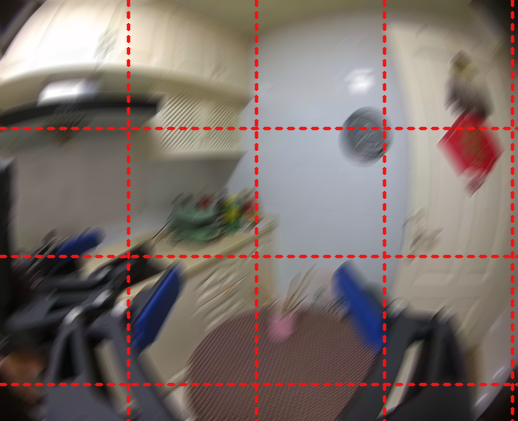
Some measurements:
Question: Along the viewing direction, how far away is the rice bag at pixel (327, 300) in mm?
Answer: roughly 1138 mm

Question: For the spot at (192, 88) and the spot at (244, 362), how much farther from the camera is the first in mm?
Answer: roughly 536 mm

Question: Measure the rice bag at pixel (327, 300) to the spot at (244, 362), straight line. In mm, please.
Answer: roughly 852 mm

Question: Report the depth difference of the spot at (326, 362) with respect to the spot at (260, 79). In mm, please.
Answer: roughly -808 mm

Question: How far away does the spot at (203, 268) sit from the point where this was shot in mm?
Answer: roughly 927 mm

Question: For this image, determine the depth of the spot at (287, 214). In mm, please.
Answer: roughly 1372 mm

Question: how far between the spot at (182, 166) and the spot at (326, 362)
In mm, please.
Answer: roughly 1429 mm

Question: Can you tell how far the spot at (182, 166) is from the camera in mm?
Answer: roughly 1371 mm

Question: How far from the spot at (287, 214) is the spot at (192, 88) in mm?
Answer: roughly 1035 mm

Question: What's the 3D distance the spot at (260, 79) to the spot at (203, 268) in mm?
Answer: roughly 1308 mm

